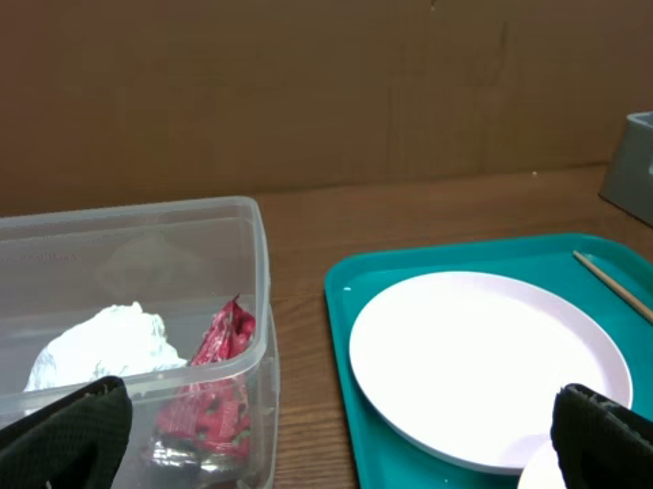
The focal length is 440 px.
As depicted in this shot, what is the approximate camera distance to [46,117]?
538mm

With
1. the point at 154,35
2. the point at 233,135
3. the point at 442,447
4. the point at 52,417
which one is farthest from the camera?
the point at 233,135

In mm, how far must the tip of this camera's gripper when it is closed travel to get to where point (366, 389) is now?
197

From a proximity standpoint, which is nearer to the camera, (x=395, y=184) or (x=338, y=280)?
(x=338, y=280)

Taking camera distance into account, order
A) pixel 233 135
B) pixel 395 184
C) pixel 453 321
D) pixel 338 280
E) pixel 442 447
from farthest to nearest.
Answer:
1. pixel 395 184
2. pixel 233 135
3. pixel 338 280
4. pixel 453 321
5. pixel 442 447

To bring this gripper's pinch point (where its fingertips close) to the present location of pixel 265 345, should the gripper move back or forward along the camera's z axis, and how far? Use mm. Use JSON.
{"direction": "forward", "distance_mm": 106}

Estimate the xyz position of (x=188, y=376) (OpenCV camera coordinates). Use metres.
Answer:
(-0.058, 0.056, 0.187)

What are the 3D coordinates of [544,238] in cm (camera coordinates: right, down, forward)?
(22.3, -0.6, 44.1)

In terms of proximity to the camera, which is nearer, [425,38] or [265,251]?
[265,251]

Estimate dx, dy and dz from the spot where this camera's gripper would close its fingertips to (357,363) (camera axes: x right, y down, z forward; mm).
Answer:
(18, 47, 206)

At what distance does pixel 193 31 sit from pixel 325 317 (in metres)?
0.364

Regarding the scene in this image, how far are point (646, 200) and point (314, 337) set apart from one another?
1.397ft

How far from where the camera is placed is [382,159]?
2.002 feet

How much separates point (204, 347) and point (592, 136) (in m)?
0.617

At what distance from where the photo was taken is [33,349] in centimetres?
35.3

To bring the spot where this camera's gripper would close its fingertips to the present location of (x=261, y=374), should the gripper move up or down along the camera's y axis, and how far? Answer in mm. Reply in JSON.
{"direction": "down", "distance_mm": 25}

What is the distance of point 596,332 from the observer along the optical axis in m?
0.311

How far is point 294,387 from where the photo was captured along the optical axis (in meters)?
0.313

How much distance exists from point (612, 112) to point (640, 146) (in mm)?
145

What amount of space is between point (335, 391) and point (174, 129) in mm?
404

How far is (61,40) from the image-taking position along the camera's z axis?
49.9cm

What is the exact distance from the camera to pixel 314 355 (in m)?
0.339

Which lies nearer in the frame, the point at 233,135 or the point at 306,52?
the point at 306,52

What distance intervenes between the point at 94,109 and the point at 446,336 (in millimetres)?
482

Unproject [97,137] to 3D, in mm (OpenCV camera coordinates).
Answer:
(-282, -132, 555)

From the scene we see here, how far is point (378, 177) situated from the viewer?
622 mm

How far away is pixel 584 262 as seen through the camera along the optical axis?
0.420 metres
